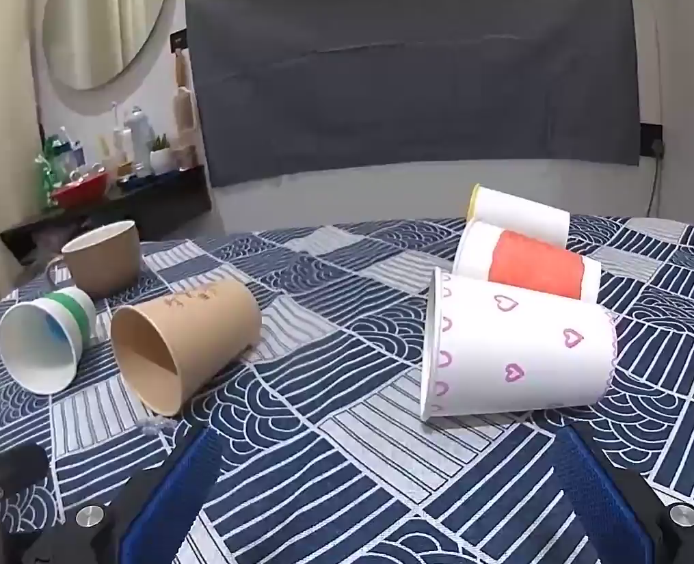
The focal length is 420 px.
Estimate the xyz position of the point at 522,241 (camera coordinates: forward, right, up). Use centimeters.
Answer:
(24.7, 10.9, 2.6)

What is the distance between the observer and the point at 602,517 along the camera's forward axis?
69 millimetres

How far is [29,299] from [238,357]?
0.444 metres

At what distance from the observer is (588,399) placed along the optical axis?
6.86 inches

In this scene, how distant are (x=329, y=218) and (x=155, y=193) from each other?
45.9 cm

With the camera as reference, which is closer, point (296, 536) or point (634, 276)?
point (296, 536)

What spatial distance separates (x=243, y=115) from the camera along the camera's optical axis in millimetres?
1045

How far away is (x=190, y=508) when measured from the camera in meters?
0.088

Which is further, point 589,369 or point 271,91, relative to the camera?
point 271,91

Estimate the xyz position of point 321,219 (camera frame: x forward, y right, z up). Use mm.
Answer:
(1111, -68, 165)

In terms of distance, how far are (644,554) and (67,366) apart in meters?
0.388

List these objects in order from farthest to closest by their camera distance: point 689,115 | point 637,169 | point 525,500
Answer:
point 637,169 > point 689,115 > point 525,500

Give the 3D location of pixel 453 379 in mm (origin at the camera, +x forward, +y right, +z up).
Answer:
(170, 45, -41)

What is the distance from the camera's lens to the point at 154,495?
0.074 meters

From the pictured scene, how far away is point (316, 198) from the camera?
1093 millimetres

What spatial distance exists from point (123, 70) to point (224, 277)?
106.3 centimetres

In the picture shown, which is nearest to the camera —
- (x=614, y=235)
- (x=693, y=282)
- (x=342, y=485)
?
(x=342, y=485)

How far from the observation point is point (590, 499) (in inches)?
3.03

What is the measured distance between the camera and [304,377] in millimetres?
253

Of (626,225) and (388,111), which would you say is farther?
(388,111)

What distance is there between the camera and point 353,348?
0.905 ft

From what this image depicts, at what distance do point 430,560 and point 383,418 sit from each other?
8.8 cm

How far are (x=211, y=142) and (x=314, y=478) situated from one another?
43.28 inches
